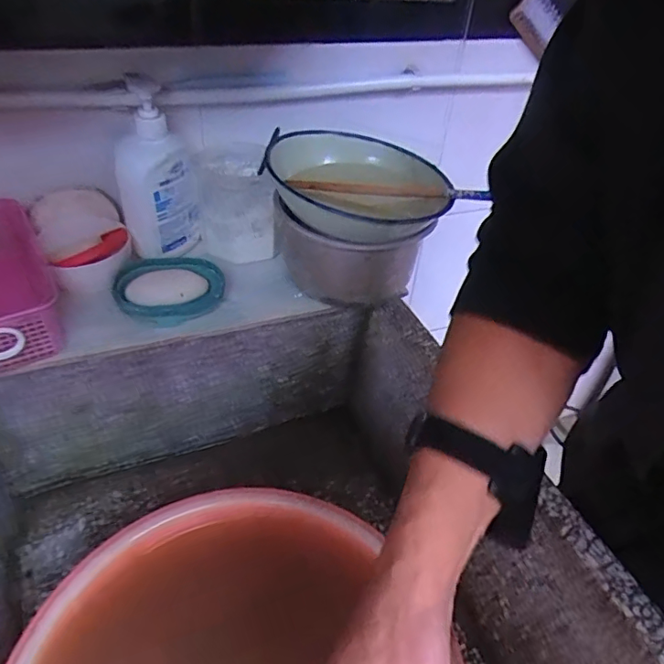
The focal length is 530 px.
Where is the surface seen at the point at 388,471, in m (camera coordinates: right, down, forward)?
(0.071, 0.175, 0.667)

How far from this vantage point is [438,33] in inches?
25.36

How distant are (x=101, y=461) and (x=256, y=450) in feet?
0.614

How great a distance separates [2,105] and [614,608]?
0.664 m

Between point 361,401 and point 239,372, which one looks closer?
point 239,372

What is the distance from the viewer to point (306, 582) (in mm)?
567

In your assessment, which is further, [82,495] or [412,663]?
[82,495]

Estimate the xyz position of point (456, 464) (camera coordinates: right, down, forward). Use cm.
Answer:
(7.1, 7.5, 30.3)

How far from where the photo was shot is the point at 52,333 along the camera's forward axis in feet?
1.564

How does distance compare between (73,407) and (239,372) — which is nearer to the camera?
(73,407)

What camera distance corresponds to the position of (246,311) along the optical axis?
0.566 meters

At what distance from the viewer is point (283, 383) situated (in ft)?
2.205

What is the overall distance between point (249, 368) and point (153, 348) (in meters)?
0.121

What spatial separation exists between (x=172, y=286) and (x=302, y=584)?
34.5 cm

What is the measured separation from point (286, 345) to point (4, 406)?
302 mm

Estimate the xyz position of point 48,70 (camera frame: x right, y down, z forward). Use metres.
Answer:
(-0.291, -0.267, 0.544)

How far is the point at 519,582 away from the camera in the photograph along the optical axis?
465mm

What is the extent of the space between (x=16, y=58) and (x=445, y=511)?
1.847 feet

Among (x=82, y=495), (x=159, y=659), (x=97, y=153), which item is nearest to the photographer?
(x=159, y=659)

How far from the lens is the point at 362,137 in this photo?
0.611 meters

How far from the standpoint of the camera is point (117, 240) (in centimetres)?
55.2

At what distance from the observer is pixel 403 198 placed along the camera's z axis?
0.537 m

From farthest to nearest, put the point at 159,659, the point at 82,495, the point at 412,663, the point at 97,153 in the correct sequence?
1. the point at 82,495
2. the point at 97,153
3. the point at 159,659
4. the point at 412,663
